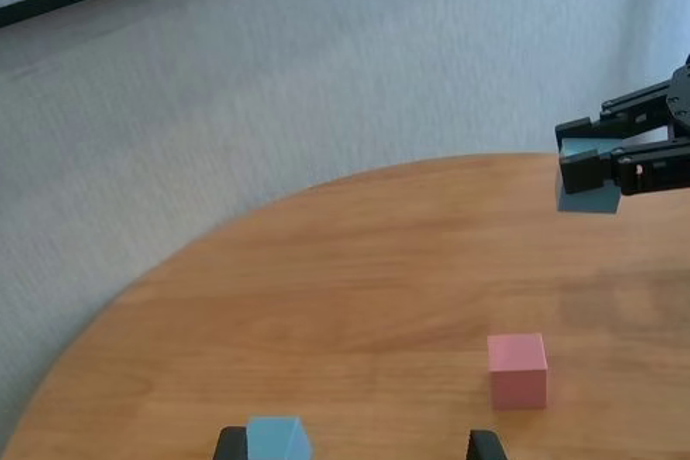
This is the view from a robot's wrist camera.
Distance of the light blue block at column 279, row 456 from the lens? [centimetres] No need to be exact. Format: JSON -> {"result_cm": 29}
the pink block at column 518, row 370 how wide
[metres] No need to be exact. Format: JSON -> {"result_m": 0.03}
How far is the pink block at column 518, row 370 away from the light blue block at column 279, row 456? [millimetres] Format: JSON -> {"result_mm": 136}
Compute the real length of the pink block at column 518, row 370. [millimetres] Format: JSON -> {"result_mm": 42}
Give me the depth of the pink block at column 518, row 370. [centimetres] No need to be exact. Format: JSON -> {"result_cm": 30}
